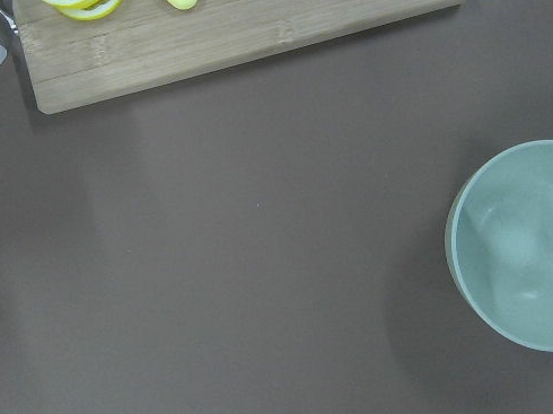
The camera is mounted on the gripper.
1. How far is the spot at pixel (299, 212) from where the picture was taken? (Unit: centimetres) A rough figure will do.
39
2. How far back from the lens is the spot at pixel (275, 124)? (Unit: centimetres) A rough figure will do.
39
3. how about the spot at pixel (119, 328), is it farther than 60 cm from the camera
no
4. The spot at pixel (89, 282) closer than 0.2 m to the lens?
no
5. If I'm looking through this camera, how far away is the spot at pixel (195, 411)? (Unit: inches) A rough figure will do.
15
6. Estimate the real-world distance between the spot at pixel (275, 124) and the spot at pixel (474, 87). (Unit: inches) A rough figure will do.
6
